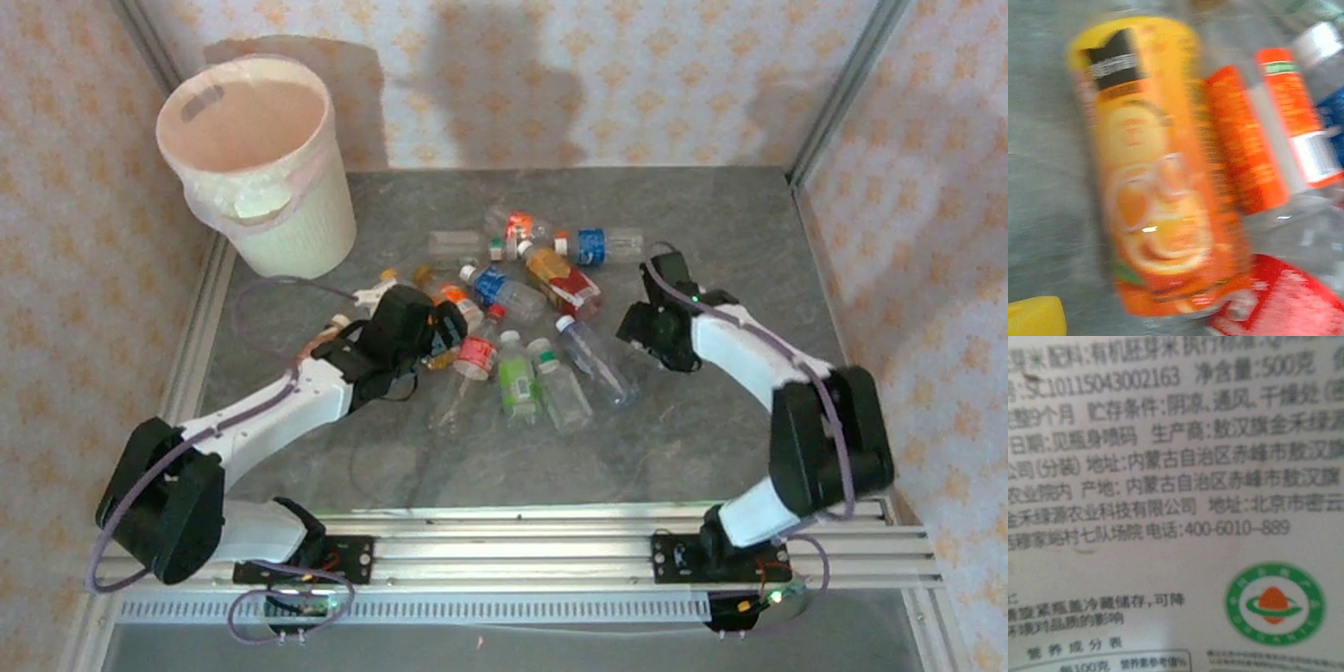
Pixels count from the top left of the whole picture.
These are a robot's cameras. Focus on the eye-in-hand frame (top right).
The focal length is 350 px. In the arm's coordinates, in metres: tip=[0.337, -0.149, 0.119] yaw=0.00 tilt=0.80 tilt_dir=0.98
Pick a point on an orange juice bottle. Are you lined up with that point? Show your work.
Orange juice bottle: at (1157, 213)
Going straight down, the gripper lands at: (1174, 287)
Gap right in the picture ~ -0.006 m
Gap up in the picture ~ 0.028 m
Picture right, in the arm's axes = (cos(yaw), sin(yaw)) = (cos(0.00), sin(0.00)) = (1.000, 0.000)
Picture up, in the arm's axes = (-sin(yaw), cos(yaw)) = (0.000, 1.000)
Move = gap right * picture right + gap up * picture up = -0.006 * (1.000, 0.000) + 0.028 * (0.000, 1.000) = (-0.006, 0.028) m
Target = tip + move = (0.337, -0.149) + (-0.006, 0.028) = (0.331, -0.121) m
Length of the move = sqrt((-0.006)**2 + 0.028**2) = 0.029 m
Lined up (within 0.02 m)? 0.029 >= 0.02, so no
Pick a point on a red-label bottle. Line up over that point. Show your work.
Red-label bottle: at (1287, 326)
Going straight down, the gripper lands at: (1174, 287)
Gap right in the picture ~ 0.055 m
Gap up in the picture ~ -0.021 m
Picture right, in the arm's axes = (cos(yaw), sin(yaw)) = (cos(0.00), sin(0.00)) = (1.000, 0.000)
Picture up, in the arm's axes = (-sin(yaw), cos(yaw)) = (0.000, 1.000)
Move = gap right * picture right + gap up * picture up = 0.055 * (1.000, 0.000) + (-0.021) * (0.000, 1.000) = (0.055, -0.021) m
Target = tip + move = (0.337, -0.149) + (0.055, -0.021) = (0.392, -0.170) m
Length of the move = sqrt(0.055**2 + (-0.021)**2) = 0.059 m
Lined up before the move (within 0.02 m)? 0.059 >= 0.02, so no
